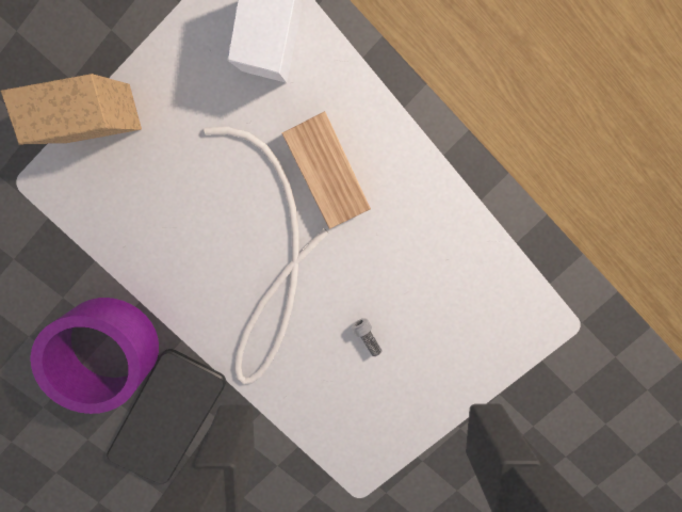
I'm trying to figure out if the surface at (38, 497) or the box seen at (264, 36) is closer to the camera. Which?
The box seen at (264, 36)
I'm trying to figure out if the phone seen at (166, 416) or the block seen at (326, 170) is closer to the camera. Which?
The block
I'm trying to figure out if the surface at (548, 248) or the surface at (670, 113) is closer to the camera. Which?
The surface at (548, 248)
